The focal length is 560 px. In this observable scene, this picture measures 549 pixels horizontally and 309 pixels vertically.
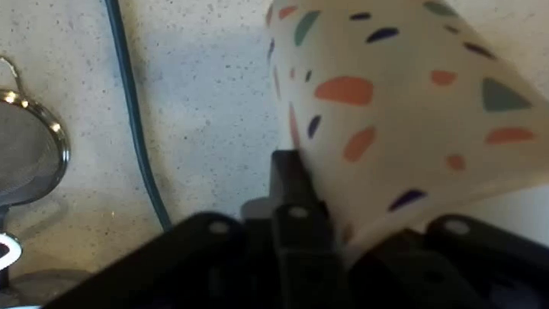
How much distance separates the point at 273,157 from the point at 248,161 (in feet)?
0.920

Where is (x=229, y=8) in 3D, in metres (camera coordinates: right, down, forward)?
(-0.030, -0.100, 0.376)

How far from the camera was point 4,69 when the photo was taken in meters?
0.366

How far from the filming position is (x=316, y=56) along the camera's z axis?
16.9 cm

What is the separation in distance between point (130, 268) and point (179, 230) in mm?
17

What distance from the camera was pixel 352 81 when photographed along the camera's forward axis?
0.153 m

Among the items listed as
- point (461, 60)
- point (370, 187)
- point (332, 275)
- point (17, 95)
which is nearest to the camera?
point (332, 275)

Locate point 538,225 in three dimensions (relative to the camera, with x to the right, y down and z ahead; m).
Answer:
(0.074, 0.020, 0.172)

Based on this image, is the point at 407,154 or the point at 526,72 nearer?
the point at 407,154

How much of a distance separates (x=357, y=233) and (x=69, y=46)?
0.304 m

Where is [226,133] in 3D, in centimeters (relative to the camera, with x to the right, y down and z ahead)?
(-3.7, -1.6, 42.7)

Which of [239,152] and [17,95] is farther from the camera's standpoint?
[239,152]

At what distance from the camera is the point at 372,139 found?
0.449 feet

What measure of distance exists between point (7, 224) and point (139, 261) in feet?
1.250

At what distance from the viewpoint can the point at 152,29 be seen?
1.225 feet

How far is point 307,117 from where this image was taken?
16.0 centimetres

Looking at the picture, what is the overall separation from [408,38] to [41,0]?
276mm

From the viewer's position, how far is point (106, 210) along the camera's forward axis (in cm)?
44.4

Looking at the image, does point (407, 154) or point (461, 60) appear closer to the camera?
point (407, 154)

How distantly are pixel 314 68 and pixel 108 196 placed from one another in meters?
0.313

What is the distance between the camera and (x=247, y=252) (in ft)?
0.404

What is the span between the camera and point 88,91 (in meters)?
0.387

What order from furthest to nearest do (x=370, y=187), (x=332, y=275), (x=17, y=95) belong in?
(x=17, y=95) → (x=370, y=187) → (x=332, y=275)
